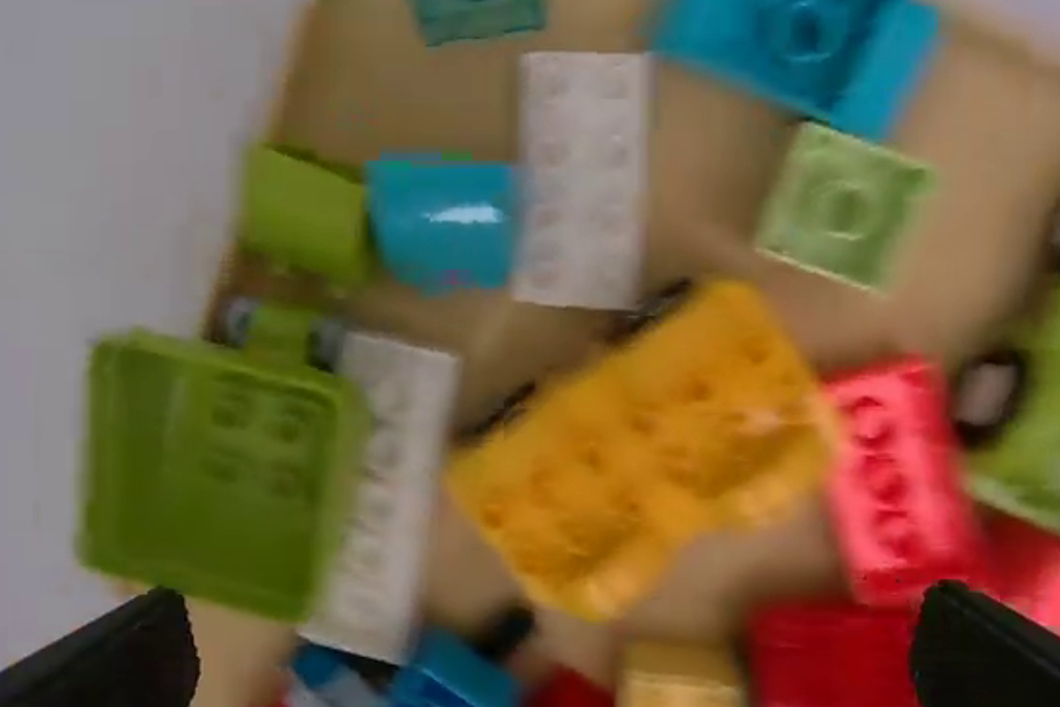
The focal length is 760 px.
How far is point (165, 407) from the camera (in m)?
0.204
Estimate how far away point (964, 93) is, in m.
0.192
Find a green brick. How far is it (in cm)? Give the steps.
Pixel: (841, 206)
Endpoints: (817, 272), (871, 143)
Apparent size = √((871 − 817)² + (272 − 143)²) = 140 px
Physical size ≈ 3.2 cm
Distance = focal length × physical size ÷ apparent size = 760 × 3.2 ÷ 140 = 17.4 cm
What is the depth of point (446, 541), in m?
0.236
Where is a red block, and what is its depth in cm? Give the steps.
Pixel: (907, 529)
Endpoints: (830, 499), (957, 469)
Apparent size = √((957 − 830)² + (499 − 469)²) = 130 px
Physical size ≈ 3.3 cm
Distance = focal length × physical size ÷ apparent size = 760 × 3.3 ÷ 130 = 19.3 cm
